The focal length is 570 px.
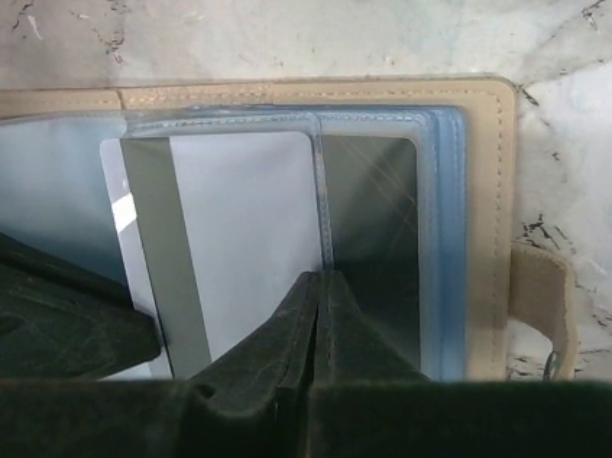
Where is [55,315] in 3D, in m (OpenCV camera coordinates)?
(-0.064, 0.022, 0.151)

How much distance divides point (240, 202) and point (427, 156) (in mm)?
49

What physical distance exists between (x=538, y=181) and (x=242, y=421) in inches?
4.28

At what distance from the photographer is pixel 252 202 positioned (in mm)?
145

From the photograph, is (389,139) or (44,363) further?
(44,363)

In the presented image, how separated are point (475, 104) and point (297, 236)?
0.054 metres

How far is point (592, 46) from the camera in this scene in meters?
0.114

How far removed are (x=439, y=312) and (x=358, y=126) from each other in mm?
52

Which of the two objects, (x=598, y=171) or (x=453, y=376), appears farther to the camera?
(x=453, y=376)

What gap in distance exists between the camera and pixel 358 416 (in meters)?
0.033

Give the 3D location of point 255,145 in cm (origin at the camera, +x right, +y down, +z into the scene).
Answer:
(-1.2, -2.0, 13.9)

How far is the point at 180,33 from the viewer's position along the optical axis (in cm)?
14.6

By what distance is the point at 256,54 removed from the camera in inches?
5.55

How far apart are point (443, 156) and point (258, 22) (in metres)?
0.055

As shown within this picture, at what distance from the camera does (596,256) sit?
0.436 ft

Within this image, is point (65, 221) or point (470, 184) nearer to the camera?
point (470, 184)

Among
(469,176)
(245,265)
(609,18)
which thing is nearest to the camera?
(609,18)

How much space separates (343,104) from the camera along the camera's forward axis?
13.6cm

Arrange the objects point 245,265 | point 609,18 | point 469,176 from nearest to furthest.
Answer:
1. point 609,18
2. point 469,176
3. point 245,265

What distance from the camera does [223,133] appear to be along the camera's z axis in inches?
5.51

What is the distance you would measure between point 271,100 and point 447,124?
0.045 metres

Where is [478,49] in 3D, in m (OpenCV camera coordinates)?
(0.038, -0.040, 0.122)

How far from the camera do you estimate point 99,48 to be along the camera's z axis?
0.511 feet
